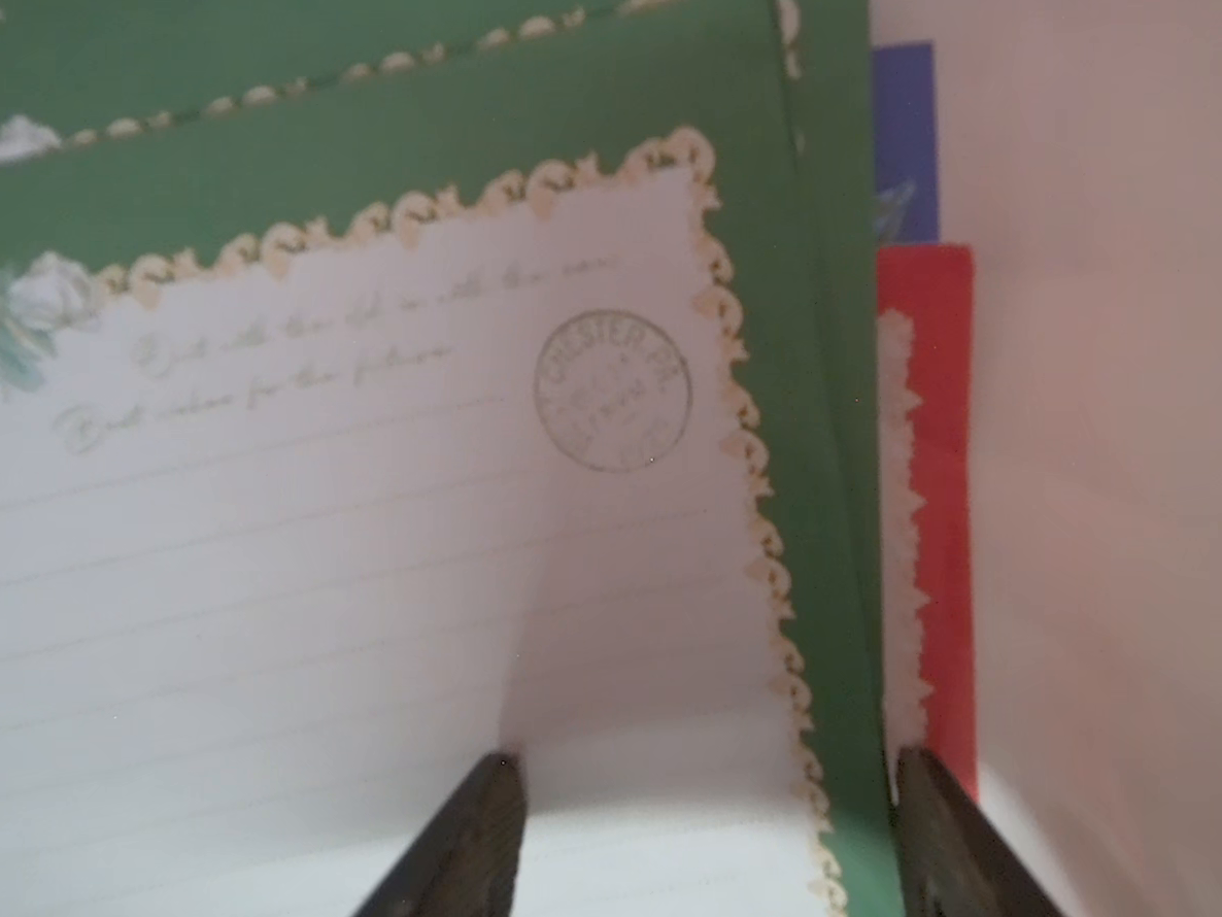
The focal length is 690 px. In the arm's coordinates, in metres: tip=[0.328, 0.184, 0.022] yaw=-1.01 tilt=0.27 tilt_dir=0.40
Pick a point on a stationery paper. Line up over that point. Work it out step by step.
Stationery paper: pixel (298, 434)
Spot straight below the gripper: (716, 743)
Offset right in the image ≈ -0.052 m
Offset up in the image ≈ 0.047 m
Image right, in the arm's axes = (cos(yaw), sin(yaw)) = (cos(-1.01), sin(-1.01)) = (0.532, -0.847)
Image up, in the arm's axes = (-sin(yaw), cos(yaw)) = (0.847, 0.532)
Move = offset right * image right + offset up * image up = -0.052 * (0.532, -0.847) + 0.047 * (0.847, 0.532) = (0.012, 0.069) m
Target = tip + move = (0.328, 0.184) + (0.012, 0.069) = (0.340, 0.253) m
Distance to move = sqrt(0.012^2 + 0.069^2) = 0.070 m
Already lined up (within 0.02 m)? 0.070 >= 0.02, so no
